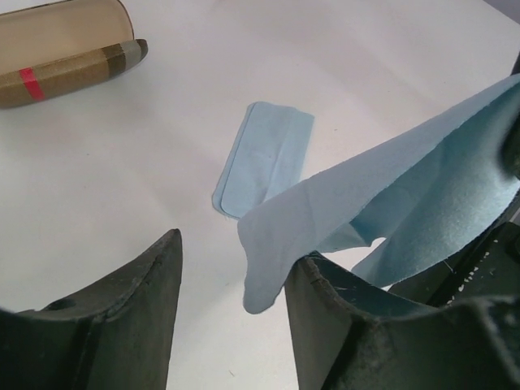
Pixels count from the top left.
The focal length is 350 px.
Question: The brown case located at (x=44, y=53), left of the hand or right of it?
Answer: left

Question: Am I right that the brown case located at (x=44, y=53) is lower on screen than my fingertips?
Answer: no

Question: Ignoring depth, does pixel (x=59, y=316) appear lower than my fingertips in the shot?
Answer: yes

